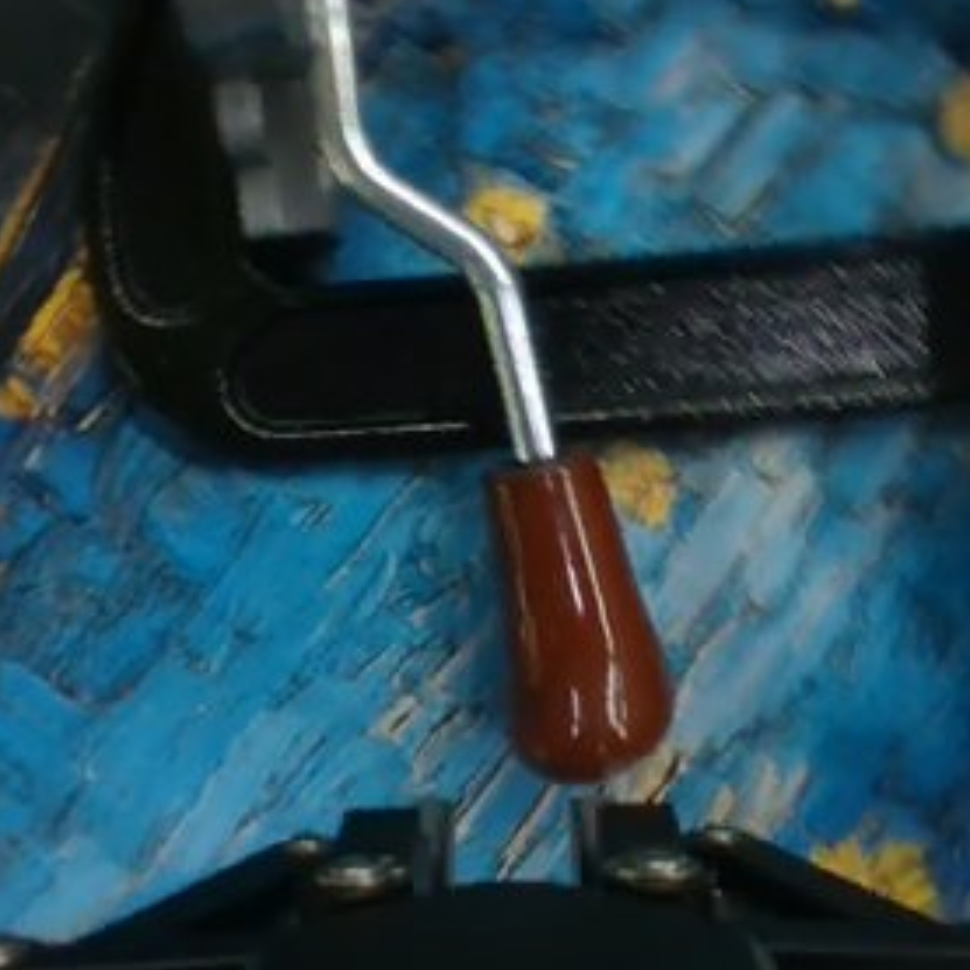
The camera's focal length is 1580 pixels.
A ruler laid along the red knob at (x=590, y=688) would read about 3 inches.
